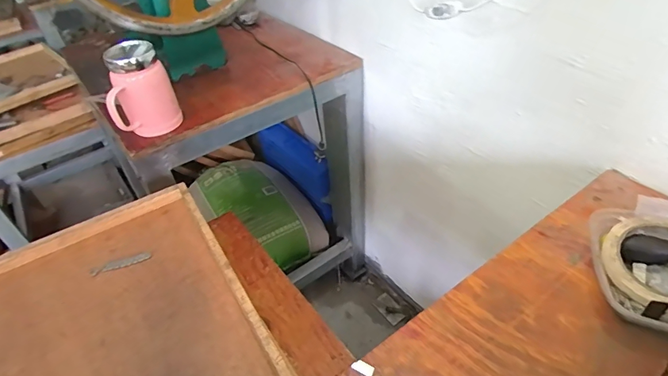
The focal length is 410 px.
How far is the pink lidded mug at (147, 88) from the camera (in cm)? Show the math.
Opposite edges: (120, 42), (155, 136)
Real span ≈ 16.5 cm
Span in the image = √((155 − 120)² + (136 − 42)²) = 100 px
Distance = focal length × real span ÷ span in the image = 410 × 16.5 ÷ 100 = 67.7 cm
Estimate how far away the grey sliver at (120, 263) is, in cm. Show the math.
Opposite edges: (89, 272), (151, 254)
Real span ≈ 8.7 cm
Span in the image = √((151 − 89)² + (272 − 254)²) = 65 px
Distance = focal length × real span ÷ span in the image = 410 × 8.7 ÷ 65 = 54.9 cm
